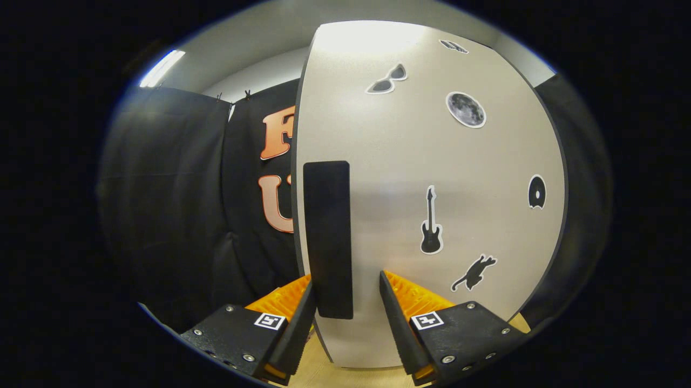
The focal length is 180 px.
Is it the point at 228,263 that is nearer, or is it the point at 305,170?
the point at 305,170

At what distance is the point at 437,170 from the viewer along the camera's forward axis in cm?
13.9

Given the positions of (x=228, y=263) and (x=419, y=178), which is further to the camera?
(x=228, y=263)

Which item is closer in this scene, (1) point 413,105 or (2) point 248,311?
(2) point 248,311

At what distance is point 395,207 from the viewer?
0.145m

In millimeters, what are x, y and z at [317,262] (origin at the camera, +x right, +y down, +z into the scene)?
(-23, 51, 120)

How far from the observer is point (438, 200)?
139mm

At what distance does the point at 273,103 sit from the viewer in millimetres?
640

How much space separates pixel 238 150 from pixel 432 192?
777mm

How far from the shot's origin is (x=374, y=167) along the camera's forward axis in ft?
0.484

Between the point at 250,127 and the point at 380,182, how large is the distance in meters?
0.764

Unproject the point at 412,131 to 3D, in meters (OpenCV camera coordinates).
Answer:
(0.057, -0.072, 0.142)

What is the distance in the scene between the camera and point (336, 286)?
121mm

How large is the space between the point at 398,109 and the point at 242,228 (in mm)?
699

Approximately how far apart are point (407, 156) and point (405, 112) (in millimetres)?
51

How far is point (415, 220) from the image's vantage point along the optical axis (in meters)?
0.143

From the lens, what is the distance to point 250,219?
0.607 m
